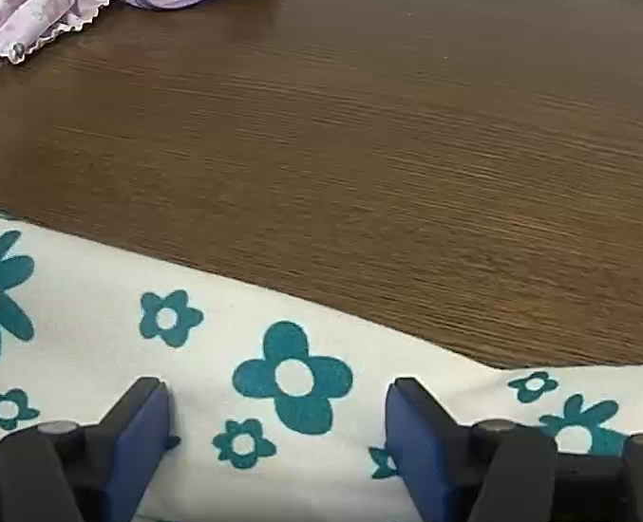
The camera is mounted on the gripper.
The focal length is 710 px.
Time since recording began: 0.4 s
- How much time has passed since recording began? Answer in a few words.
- 0.4 s
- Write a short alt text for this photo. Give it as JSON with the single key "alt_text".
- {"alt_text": "Two gripper fingers over floral-print white fabric on a wood-grain surface"}
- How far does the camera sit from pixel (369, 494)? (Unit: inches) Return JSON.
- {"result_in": 4.9}
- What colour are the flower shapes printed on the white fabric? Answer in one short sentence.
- The printed flowers are teal.
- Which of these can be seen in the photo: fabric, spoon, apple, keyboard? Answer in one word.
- Fabric
